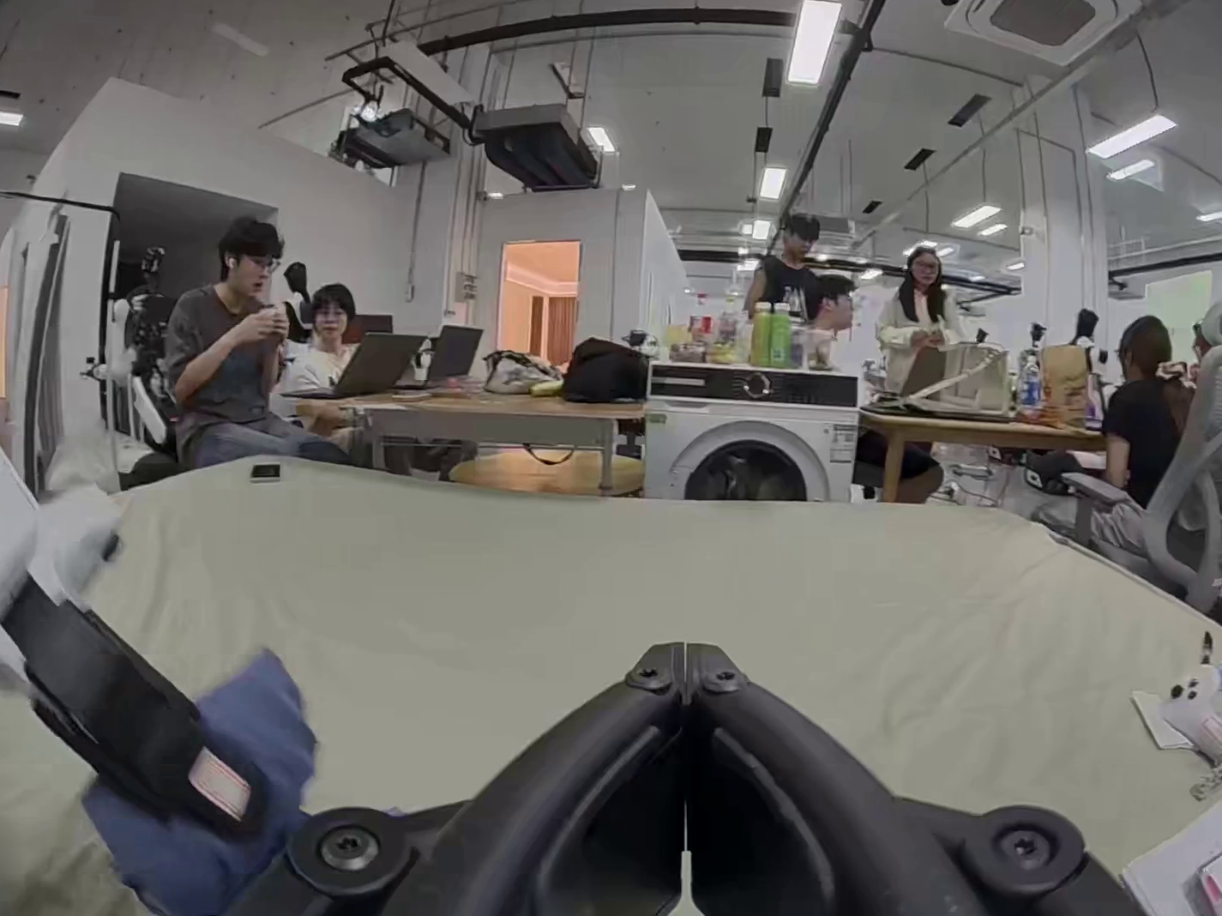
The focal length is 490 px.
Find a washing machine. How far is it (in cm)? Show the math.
Location: (725, 432)
Endpoints: (646, 429), (855, 438)
Size in pixels = sqrt((855 - 646)^2 + (438 - 429)^2) = 209 px
Physical size ≈ 57.6 cm
Depth = focal length * physical size / size in pixels = 490 * 57.6 / 209 = 135.0 cm
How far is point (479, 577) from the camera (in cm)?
57.4
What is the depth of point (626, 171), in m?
7.644
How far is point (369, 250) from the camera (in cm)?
479.0
